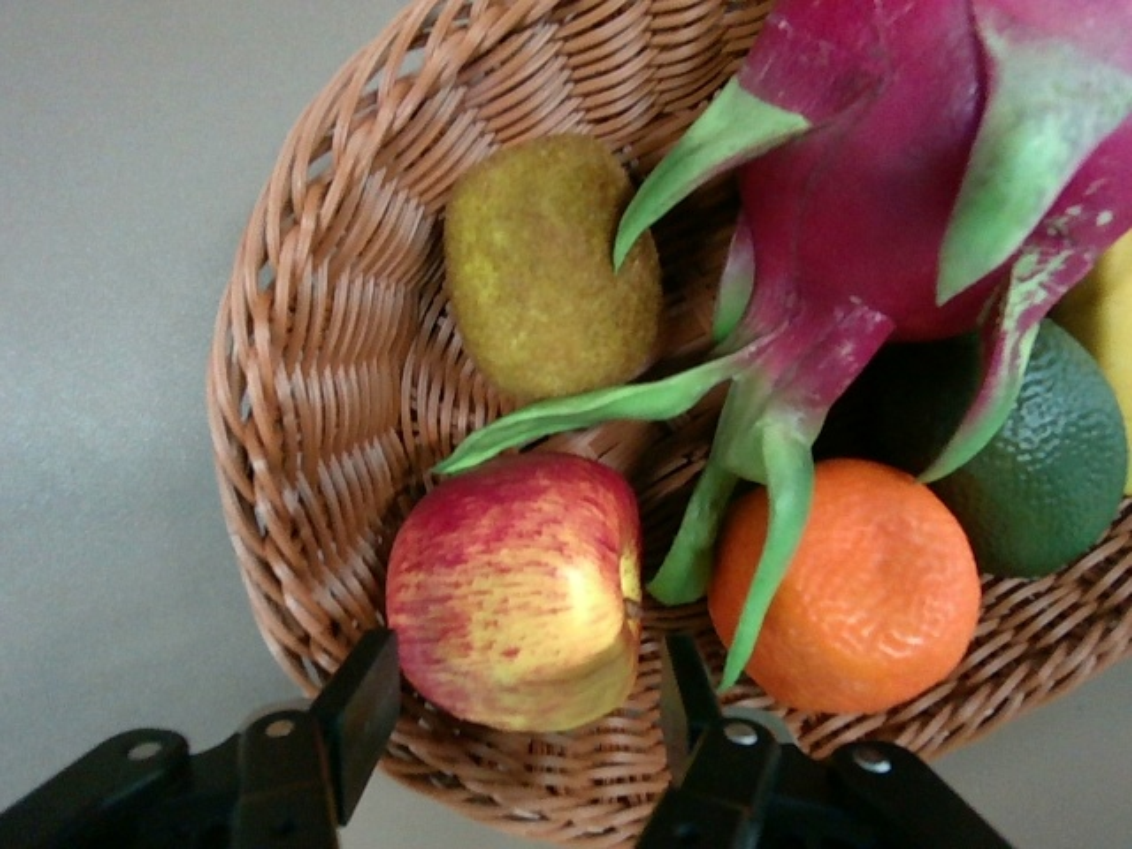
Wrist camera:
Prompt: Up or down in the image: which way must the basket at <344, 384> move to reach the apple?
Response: Down.

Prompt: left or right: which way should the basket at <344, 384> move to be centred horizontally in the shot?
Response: Right.

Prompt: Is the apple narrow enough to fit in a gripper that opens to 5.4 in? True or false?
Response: True.

